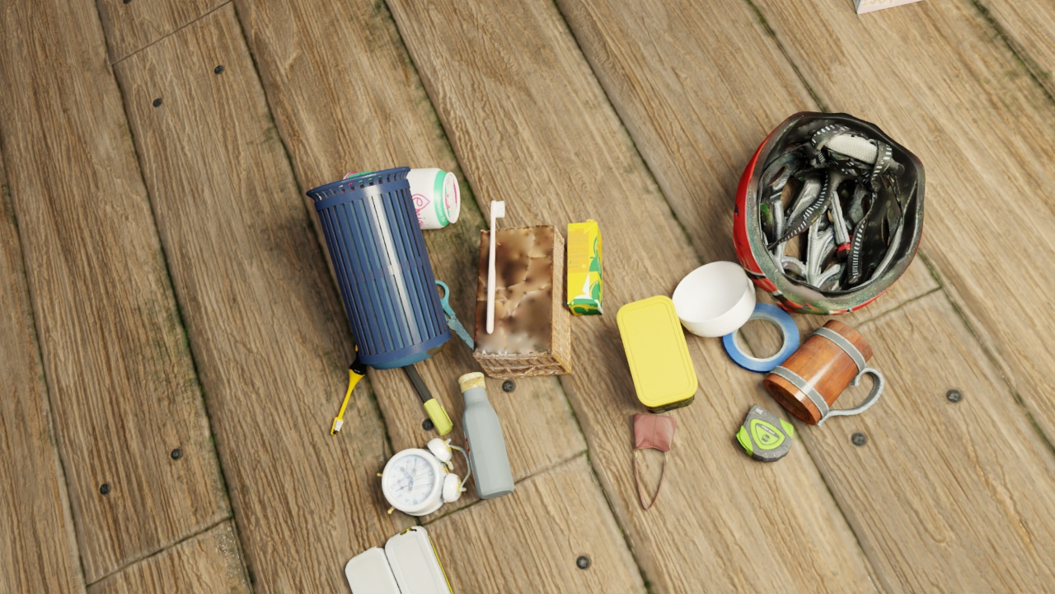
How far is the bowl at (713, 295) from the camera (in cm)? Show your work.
Endpoints: (671, 298), (756, 298)
True size ≈ 10.9 cm
Apparent size = 756 − 671 = 85 px
Focal length ≈ 760 px
Depth = focal length × true size ÷ apparent size = 760 × 10.9 ÷ 85 = 97.5 cm
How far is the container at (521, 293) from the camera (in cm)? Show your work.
Endpoints: (523, 227), (522, 377)
True size ≈ 20.2 cm
Apparent size = √((523 − 522)² + (377 − 227)²) = 150 px
Depth = focal length × true size ÷ apparent size = 760 × 20.2 ÷ 150 = 102.3 cm
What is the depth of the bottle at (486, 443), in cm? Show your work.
Endpoints: (469, 372), (497, 497)
True size ≈ 16.8 cm
Apparent size = √((497 − 469)² + (497 − 372)²) = 128 px
Depth = focal length × true size ÷ apparent size = 760 × 16.8 ÷ 128 = 99.8 cm
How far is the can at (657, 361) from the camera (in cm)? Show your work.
Endpoints: (641, 299), (673, 408)
True size ≈ 14.4 cm
Apparent size = √((673 − 641)² + (408 − 299)²) = 114 px
Depth = focal length × true size ÷ apparent size = 760 × 14.4 ÷ 114 = 96.0 cm
